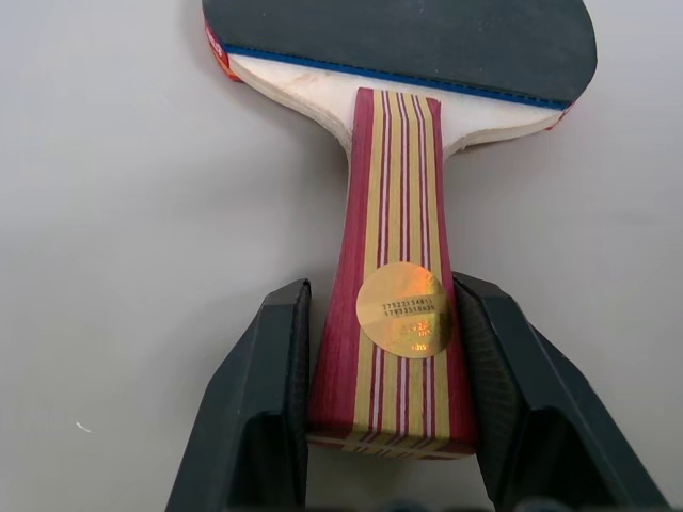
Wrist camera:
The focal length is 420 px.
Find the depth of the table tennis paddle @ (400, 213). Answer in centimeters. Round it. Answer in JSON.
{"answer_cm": 9}
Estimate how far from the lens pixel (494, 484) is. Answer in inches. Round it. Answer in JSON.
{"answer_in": 3}
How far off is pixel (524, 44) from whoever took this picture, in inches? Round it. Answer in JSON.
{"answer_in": 5}
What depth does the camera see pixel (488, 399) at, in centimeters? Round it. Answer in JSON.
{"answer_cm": 7}
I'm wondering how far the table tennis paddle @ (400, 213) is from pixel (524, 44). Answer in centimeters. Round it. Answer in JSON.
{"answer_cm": 8}
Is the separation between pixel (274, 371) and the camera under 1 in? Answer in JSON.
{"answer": false}
